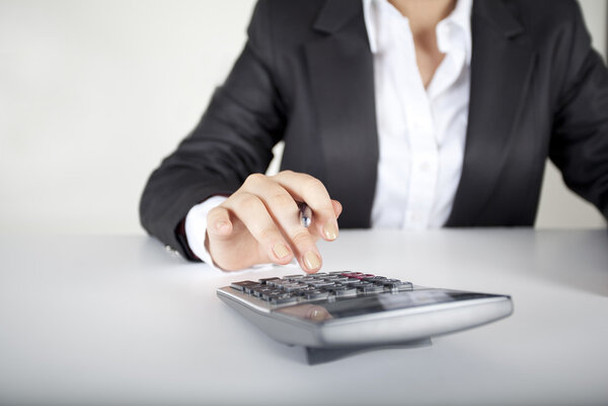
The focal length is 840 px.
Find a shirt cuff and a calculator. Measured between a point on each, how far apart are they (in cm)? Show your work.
Shirt cuff: at (201, 228), depth ≈ 72.6 cm
Calculator: at (357, 310), depth ≈ 44.3 cm
Offset across the image ≈ 12.2 cm
Depth offset = 72.6 - 44.3 = 28.3 cm
Straight-line distance = √(offset across the image² + depth offset²) = √(12.2² + 28.3²) = 30.8 cm
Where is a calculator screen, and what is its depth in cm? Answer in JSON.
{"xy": [376, 303], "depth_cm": 45.5}
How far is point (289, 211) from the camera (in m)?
0.608
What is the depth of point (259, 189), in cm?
63.2
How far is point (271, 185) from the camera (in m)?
0.630
